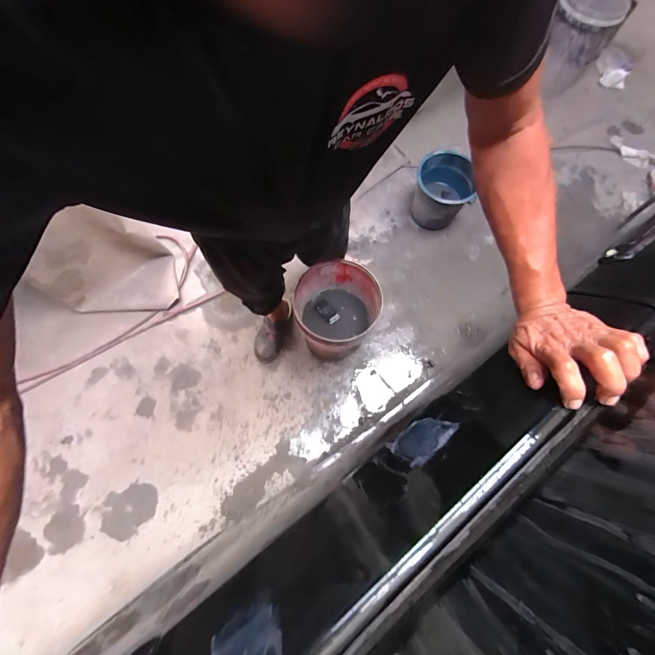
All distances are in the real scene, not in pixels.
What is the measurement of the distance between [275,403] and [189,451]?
35.4 cm

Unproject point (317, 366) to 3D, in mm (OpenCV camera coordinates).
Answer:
(-40, 156, 1295)

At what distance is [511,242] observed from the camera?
0.399 metres

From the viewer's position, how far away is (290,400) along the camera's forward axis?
125.6 cm

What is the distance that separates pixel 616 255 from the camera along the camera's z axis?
1.664 ft

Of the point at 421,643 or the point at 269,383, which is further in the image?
the point at 269,383

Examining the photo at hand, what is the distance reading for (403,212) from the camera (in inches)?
60.53

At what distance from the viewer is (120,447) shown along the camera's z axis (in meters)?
1.197

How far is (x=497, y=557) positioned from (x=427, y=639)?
7.5cm

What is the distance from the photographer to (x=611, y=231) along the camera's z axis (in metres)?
1.536

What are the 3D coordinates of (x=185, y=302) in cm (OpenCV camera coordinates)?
(-59.5, -10.6, 135.9)

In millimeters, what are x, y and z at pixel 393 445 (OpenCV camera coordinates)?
(82, 148, 403)

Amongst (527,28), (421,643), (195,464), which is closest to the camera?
(421,643)

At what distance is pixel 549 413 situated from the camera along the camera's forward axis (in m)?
0.331

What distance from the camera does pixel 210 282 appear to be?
1.420 meters

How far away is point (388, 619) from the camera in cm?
25.2

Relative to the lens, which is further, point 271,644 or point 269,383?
point 269,383

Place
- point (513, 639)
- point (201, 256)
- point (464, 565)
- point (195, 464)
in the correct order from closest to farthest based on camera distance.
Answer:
point (513, 639) < point (464, 565) < point (195, 464) < point (201, 256)

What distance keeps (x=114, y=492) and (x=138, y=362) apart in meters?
0.465

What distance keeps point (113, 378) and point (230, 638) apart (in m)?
1.236

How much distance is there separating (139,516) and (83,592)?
0.790 ft

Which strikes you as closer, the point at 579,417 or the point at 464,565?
the point at 464,565

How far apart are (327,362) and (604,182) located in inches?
69.09
